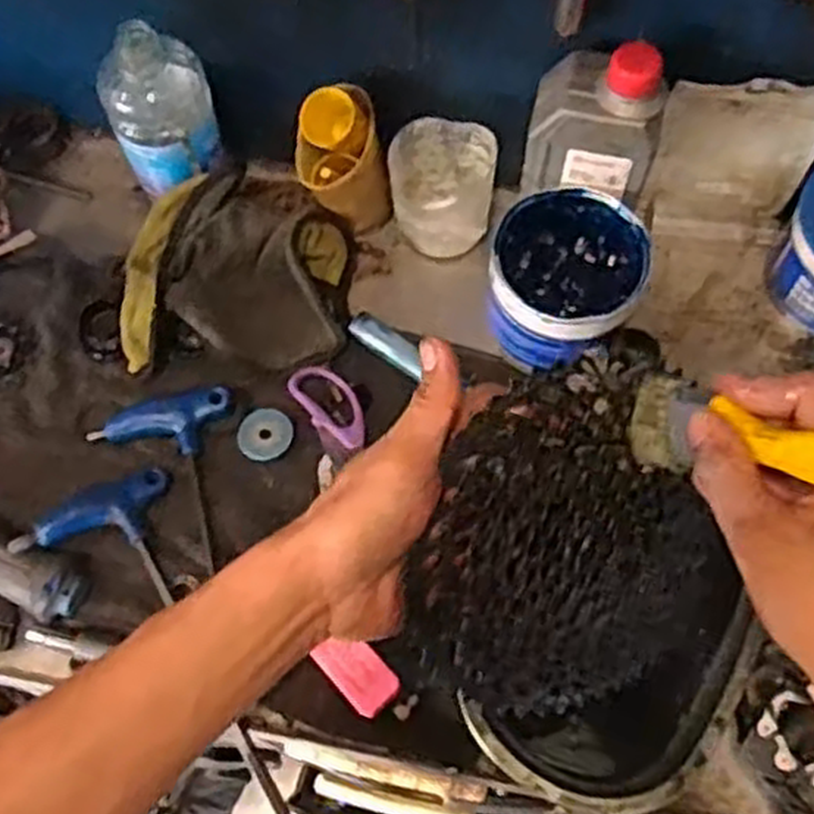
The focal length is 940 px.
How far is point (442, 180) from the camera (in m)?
0.640
